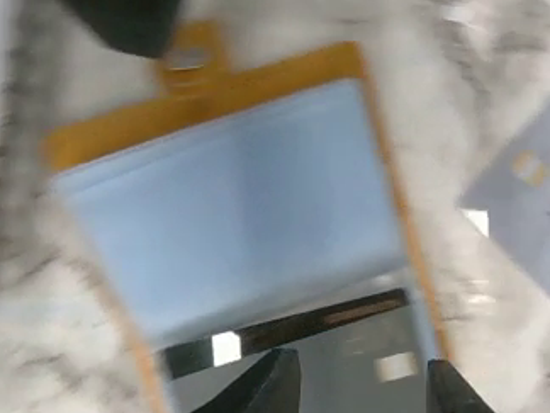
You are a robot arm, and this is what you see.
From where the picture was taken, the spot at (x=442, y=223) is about 226 millimetres away.
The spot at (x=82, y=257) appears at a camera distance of 232 millimetres.
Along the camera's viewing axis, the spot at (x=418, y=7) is 222 millimetres out.
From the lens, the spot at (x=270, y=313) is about 220 millimetres away.
